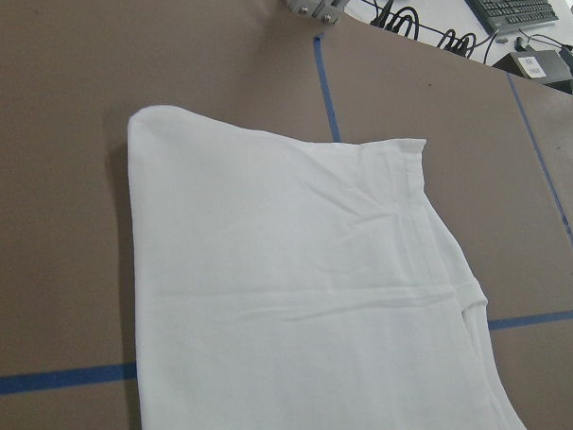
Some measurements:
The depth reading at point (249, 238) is 35.9 centimeters.
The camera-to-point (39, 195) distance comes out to 29.5 centimeters.
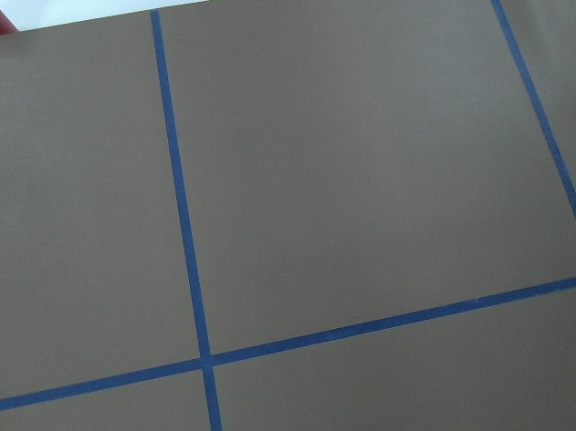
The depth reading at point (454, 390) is 39.2 centimeters.
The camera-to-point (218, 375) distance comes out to 39.3 centimeters.
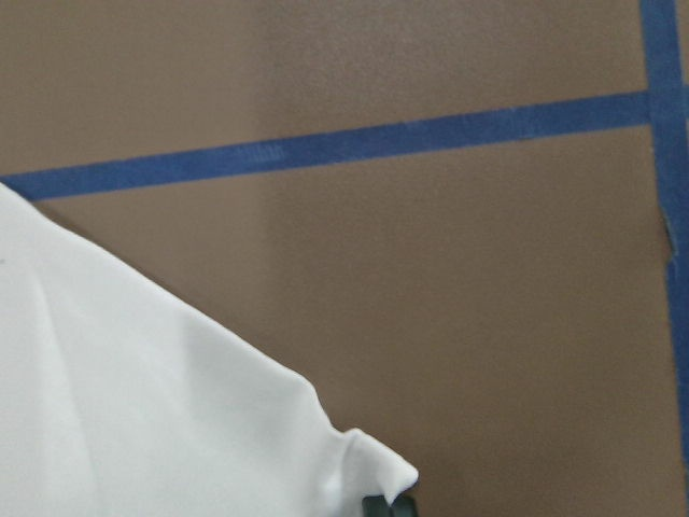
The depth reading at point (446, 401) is 15.6 centimeters.
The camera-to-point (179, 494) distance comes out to 16.4 centimeters.
